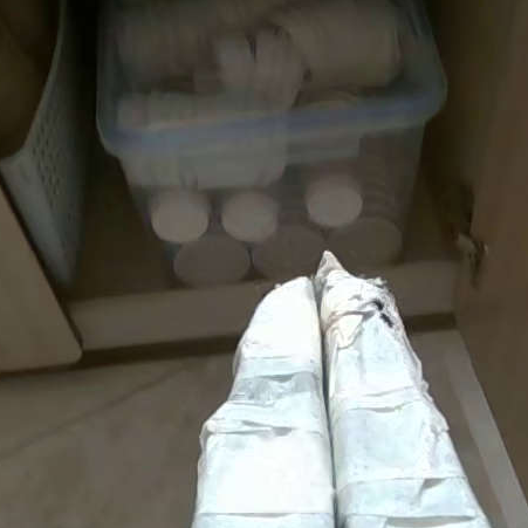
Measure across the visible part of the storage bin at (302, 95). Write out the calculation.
Physical size ≈ 30.0 cm
Endpoints: (98, 107), (445, 88)
Apparent size = sqrt((445 - 98)^2 + (107 - 88)^2) = 348 px
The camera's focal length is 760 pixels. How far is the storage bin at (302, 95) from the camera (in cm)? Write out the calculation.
Depth = focal length * physical size / apparent size = 760 * 30.0 / 348 = 65.5 cm
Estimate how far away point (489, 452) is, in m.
0.773
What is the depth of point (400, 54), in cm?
71.1
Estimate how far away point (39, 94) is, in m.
0.733
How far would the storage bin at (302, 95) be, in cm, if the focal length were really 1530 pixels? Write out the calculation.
Depth = focal length * physical size / apparent size = 1530 * 30.0 / 348 = 131.9 cm
